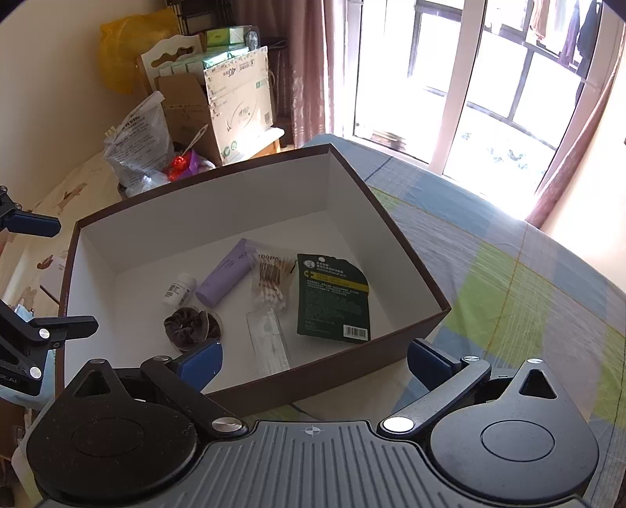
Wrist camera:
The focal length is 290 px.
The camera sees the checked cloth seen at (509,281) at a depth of 36.1 centimetres.
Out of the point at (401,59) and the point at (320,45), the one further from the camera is the point at (401,59).
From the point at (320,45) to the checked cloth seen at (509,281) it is 128.8 centimetres.
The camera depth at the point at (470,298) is 34.8 centimetres.
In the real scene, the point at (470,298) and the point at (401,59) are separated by 157.3 centimetres, point to point.
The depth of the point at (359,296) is 34.3 centimetres.
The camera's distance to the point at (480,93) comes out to 114.1 centimetres.
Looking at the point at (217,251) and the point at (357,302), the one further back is the point at (217,251).
